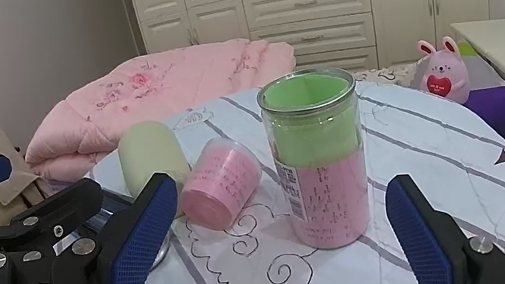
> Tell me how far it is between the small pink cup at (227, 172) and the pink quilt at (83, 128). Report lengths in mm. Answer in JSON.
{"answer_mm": 909}
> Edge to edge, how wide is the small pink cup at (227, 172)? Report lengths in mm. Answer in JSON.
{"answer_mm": 59}
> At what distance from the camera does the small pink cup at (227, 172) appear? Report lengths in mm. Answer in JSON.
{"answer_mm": 297}
